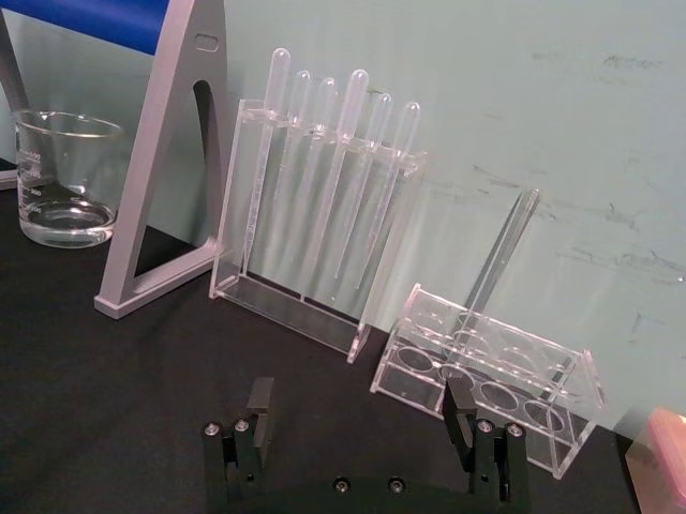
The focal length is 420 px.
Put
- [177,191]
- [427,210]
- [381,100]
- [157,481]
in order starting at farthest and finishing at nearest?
1. [177,191]
2. [427,210]
3. [381,100]
4. [157,481]

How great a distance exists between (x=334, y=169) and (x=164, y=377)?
0.742 feet

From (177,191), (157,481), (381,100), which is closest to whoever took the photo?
(157,481)

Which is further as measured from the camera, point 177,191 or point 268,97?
point 177,191

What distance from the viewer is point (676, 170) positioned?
0.304m

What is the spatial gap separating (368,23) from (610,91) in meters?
0.195

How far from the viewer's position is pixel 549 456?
0.324m

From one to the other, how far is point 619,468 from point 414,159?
29.8cm

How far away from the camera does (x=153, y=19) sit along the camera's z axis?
31.5 centimetres

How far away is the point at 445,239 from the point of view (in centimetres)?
38.5

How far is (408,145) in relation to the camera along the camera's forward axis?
32.5 cm

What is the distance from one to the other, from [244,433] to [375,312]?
303 millimetres

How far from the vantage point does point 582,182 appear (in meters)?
0.329

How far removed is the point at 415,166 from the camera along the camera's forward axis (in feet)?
1.031

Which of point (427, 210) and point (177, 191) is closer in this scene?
point (427, 210)

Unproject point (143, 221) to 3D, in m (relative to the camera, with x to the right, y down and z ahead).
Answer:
(-0.156, -0.029, 0.332)

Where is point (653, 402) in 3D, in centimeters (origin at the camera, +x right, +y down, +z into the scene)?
(26.9, 12.5, 35.9)

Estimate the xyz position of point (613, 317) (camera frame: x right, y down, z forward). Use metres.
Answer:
(0.229, 0.051, 0.351)

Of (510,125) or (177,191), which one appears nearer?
(510,125)

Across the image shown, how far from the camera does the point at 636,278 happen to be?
1.101 ft

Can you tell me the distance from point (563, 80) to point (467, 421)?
0.281 meters

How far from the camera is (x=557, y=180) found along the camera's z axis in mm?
335

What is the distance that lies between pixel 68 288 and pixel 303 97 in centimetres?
25.9
